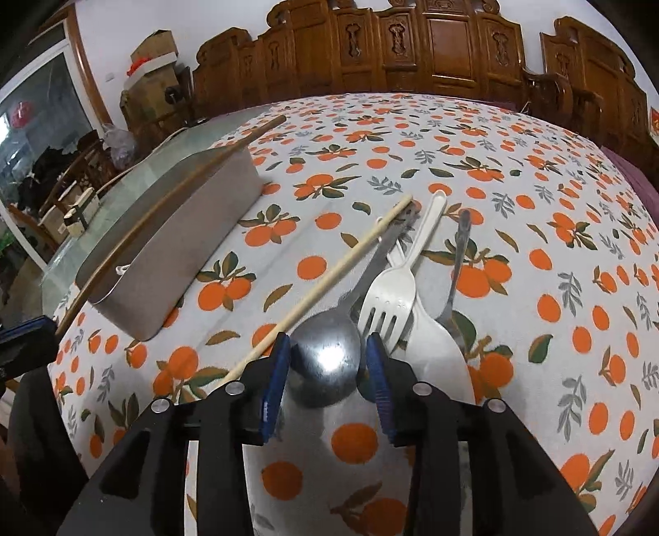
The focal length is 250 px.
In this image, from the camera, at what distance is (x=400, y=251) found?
0.157m

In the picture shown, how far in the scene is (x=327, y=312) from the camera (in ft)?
0.424

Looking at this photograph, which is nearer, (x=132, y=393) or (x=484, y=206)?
(x=132, y=393)

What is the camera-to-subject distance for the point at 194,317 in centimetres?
16.6

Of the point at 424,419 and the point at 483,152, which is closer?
the point at 424,419

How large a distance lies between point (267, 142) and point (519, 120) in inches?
19.40

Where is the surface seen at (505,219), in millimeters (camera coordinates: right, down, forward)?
(146, -49, 167)

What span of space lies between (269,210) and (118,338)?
7.51 inches

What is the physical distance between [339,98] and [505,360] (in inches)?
24.87

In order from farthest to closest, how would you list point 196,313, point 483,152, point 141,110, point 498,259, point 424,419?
1. point 141,110
2. point 483,152
3. point 196,313
4. point 498,259
5. point 424,419

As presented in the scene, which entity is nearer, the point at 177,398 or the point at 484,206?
the point at 177,398

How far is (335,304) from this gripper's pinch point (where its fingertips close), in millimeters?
30

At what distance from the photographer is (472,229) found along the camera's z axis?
0.167m

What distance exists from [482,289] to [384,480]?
12.0cm

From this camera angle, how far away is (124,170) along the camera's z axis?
1242mm

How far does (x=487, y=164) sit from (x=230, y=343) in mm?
301

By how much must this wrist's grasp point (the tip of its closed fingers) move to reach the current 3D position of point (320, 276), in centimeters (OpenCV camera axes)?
(-0.6, -3.8, 3.8)

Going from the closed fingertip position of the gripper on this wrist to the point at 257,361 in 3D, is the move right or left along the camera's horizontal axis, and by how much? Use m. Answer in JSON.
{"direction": "left", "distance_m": 0.029}

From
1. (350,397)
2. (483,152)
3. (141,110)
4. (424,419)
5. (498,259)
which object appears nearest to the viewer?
(424,419)

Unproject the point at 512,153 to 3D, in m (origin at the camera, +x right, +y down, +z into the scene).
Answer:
(0.239, -0.160, 0.233)

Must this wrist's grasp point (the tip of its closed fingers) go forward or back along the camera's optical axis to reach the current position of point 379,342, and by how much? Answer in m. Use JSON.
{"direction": "back", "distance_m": 0.021}

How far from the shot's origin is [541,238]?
0.148 meters

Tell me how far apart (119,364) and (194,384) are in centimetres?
9.3

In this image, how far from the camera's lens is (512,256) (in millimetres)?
145

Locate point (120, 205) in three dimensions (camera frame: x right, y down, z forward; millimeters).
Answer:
(-484, -168, 424)

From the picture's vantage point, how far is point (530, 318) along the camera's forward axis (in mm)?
115

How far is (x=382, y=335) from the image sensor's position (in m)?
0.124
